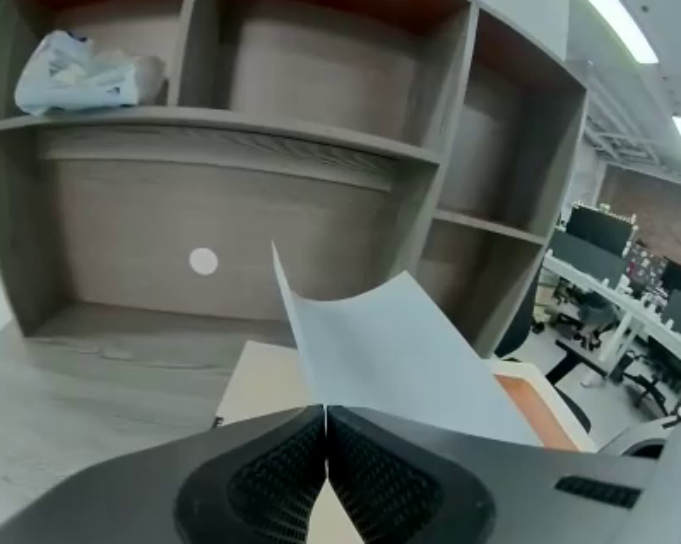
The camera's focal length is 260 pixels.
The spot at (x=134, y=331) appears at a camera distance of 14.1 in.
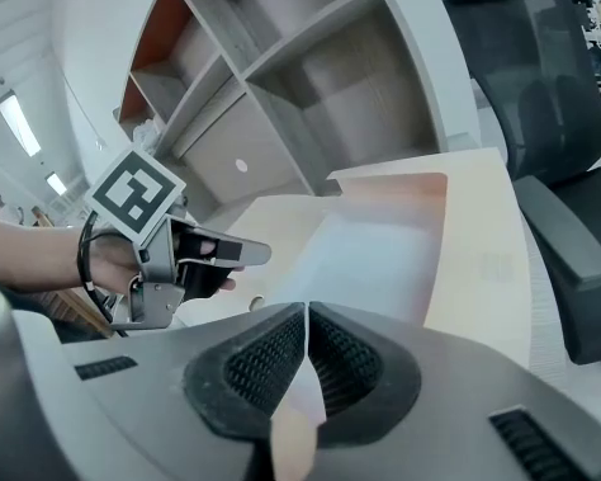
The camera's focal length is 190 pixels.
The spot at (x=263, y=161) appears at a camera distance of 21.7 in.
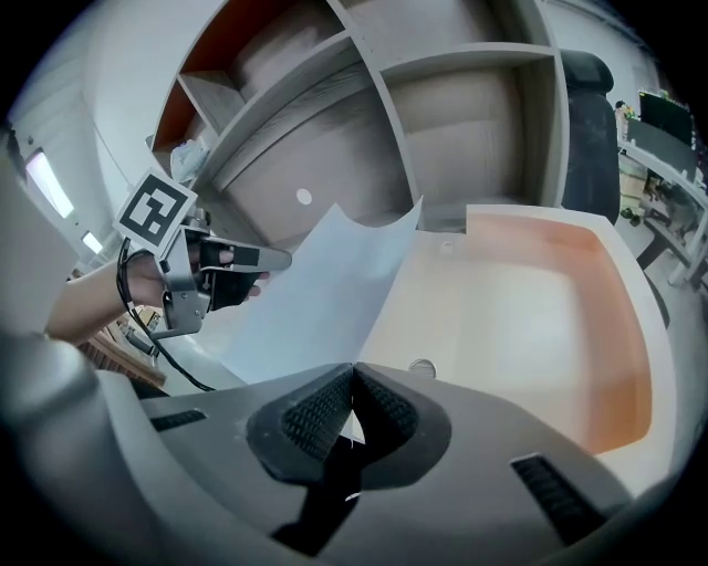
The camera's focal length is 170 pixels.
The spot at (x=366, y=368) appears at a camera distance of 3.8 in.
